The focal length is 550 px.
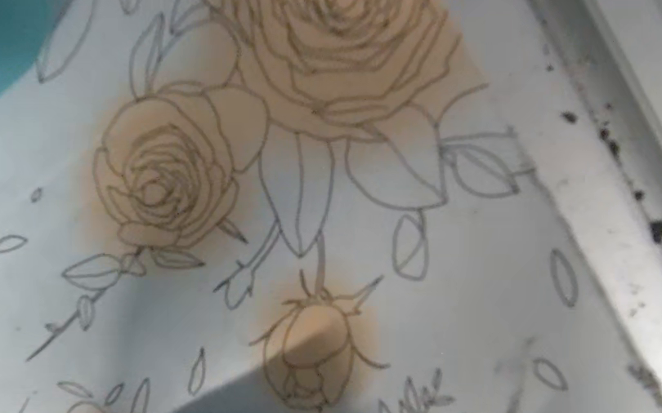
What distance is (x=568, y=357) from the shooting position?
3.72 inches

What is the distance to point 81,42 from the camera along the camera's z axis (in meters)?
0.096

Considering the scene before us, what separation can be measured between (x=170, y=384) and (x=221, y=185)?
0.122ft

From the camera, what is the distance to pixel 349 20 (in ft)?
0.304

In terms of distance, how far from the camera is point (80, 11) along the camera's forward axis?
9.6 cm

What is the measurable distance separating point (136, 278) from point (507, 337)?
0.066m

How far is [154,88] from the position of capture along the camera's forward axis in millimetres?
96

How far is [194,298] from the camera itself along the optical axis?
0.099 meters

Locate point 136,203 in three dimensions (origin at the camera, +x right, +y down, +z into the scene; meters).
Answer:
(-0.036, 0.000, 0.098)

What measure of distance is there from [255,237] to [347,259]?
0.017 m

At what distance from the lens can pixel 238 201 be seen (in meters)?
0.096

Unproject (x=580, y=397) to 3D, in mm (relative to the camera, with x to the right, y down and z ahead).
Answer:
(41, 30, 95)

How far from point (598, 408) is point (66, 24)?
0.110 meters

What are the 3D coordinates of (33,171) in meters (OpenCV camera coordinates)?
(-0.057, -0.006, 0.099)

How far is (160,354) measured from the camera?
0.328 ft

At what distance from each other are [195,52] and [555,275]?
6.9 centimetres

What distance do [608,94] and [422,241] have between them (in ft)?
0.162

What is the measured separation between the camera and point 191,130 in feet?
0.315
